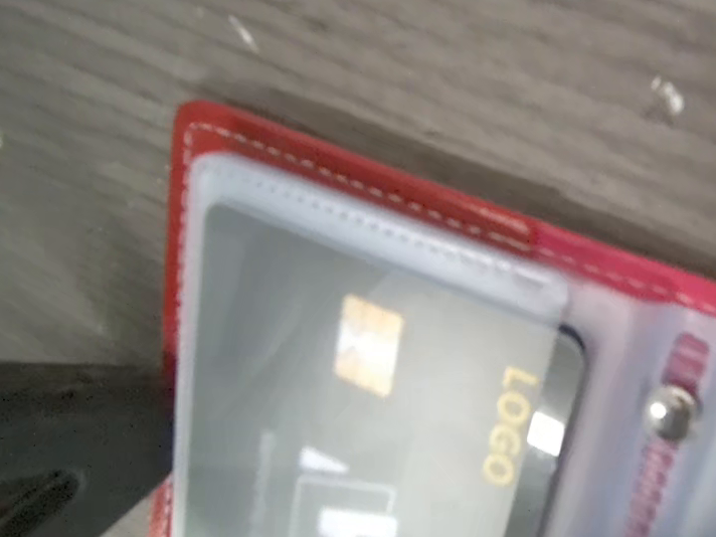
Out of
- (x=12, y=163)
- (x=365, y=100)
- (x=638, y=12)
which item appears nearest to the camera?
(x=638, y=12)

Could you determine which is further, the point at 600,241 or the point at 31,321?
the point at 31,321

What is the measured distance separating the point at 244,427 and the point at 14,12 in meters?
0.074

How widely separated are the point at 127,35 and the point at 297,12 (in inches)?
1.26

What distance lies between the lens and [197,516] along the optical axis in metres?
0.121

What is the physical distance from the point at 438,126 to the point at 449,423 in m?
0.037

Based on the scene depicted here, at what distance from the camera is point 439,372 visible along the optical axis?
0.302ft

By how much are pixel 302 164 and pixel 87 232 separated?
0.158 ft

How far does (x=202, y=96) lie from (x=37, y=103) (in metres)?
0.036

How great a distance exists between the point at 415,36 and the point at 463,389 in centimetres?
4.3

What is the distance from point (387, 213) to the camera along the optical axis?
92 millimetres

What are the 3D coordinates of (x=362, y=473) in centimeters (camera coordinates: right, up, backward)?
(0.1, -2.8, -10.2)

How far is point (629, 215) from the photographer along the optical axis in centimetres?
7.6

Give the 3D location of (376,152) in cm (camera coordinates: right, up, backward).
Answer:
(0.3, 1.5, -9.5)

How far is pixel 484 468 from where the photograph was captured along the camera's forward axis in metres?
0.091

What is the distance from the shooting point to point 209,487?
0.388 feet

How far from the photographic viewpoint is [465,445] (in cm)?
9.2

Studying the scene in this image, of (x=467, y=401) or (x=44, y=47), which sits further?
(x=44, y=47)

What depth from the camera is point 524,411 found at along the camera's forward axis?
0.283 feet

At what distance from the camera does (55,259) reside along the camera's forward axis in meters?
0.140

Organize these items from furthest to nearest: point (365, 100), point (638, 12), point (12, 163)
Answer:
point (12, 163), point (365, 100), point (638, 12)

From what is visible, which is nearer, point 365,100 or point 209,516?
point 365,100

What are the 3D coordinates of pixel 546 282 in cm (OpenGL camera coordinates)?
(2.3, -0.2, -8.1)
